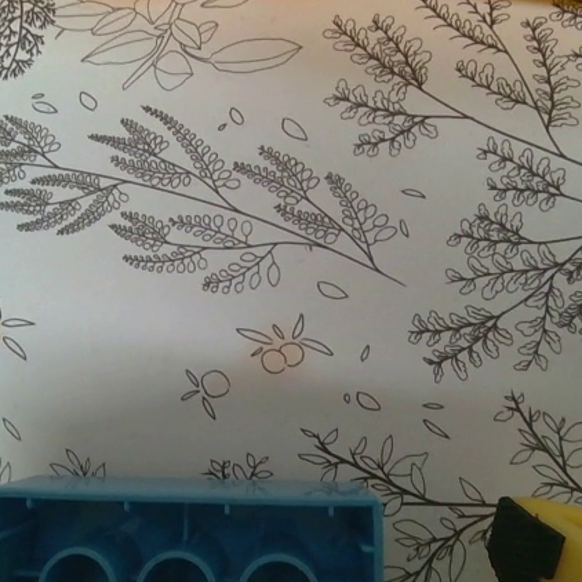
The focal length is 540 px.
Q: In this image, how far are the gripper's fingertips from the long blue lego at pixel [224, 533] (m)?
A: Distance is 0.004 metres.
